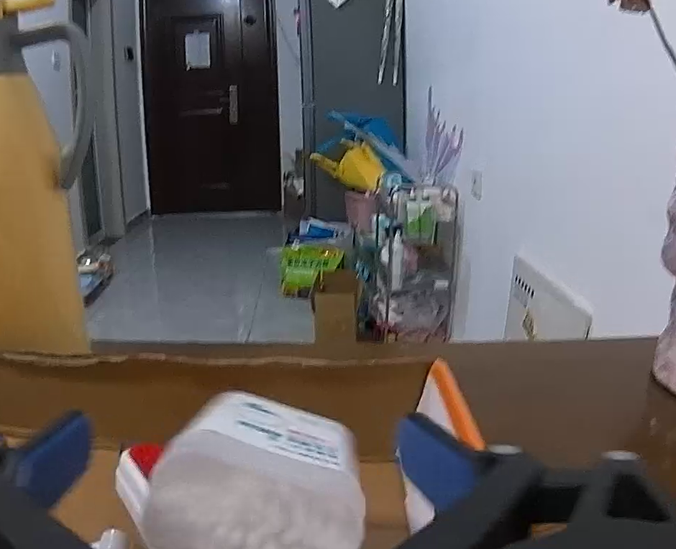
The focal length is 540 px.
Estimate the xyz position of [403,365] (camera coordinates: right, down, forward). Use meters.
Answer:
(0.038, 0.051, 0.301)

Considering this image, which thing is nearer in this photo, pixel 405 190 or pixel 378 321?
pixel 405 190

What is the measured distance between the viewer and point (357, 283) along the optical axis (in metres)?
2.16

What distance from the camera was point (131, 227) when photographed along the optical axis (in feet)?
13.92

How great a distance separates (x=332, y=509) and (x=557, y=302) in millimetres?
1151

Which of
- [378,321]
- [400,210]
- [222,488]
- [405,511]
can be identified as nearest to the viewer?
[222,488]

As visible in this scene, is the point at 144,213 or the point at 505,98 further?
the point at 144,213

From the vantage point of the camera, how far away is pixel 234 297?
280.7cm

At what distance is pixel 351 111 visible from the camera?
110.97 inches

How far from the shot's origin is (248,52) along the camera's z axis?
4.27m

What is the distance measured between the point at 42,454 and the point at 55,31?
33.9cm

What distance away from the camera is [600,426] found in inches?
13.91

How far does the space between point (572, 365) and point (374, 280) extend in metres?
1.79

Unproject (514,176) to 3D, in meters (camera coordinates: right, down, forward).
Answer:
(0.496, -0.270, 1.416)

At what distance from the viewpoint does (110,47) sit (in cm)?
357.6

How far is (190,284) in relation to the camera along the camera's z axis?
9.820 feet

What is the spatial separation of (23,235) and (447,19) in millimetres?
1981

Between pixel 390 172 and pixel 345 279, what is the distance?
19.44 inches

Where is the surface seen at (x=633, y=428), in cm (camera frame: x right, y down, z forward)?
(22.8, 11.1, 34.9)

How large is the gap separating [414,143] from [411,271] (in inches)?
35.04

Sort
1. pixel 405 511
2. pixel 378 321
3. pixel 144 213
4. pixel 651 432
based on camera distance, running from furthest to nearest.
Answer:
pixel 144 213
pixel 378 321
pixel 651 432
pixel 405 511

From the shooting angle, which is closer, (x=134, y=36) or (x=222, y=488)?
(x=222, y=488)

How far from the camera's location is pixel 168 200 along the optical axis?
15.047ft
